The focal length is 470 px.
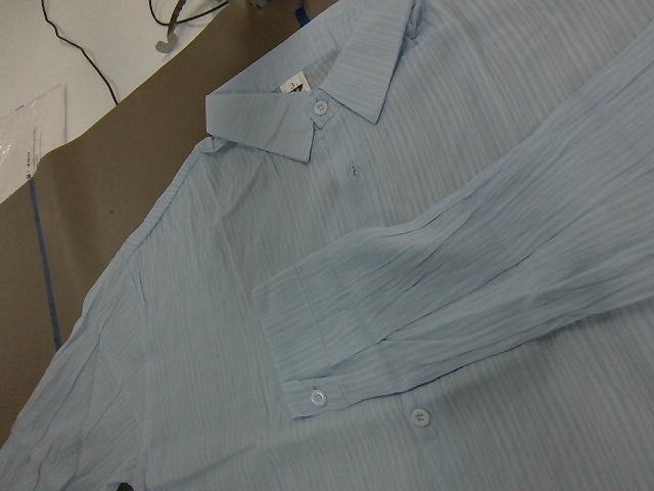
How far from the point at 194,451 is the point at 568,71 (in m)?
0.41

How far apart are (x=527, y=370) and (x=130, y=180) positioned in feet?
1.39

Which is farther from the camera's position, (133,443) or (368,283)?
(133,443)

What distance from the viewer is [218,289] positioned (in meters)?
0.43

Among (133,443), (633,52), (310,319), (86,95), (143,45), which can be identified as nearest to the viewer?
(633,52)

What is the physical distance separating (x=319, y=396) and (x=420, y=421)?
0.262 feet

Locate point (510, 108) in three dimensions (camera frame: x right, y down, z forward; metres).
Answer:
(0.127, -0.094, 0.330)

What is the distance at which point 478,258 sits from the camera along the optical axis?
0.32m

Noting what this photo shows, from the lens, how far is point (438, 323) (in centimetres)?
32.8

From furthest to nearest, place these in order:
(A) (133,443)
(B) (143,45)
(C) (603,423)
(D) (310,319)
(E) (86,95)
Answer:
(E) (86,95) → (B) (143,45) → (A) (133,443) → (D) (310,319) → (C) (603,423)

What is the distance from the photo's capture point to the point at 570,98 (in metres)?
0.31

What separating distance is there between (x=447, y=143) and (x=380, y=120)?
60mm

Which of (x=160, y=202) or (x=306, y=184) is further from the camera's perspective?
(x=160, y=202)

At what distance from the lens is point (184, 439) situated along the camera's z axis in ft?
1.37

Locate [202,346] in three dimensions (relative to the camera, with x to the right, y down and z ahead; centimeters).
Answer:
(-11.3, 9.2, 42.5)

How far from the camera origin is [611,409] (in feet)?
0.91

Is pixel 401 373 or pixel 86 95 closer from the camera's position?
pixel 401 373

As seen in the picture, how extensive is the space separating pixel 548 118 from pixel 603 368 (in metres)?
0.16

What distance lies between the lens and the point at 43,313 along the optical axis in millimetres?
537

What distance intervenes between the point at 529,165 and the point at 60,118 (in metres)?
0.74

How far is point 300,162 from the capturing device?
40.7cm

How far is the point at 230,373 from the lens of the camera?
1.332 feet

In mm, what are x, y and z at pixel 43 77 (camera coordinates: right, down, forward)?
(-489, -286, 809)
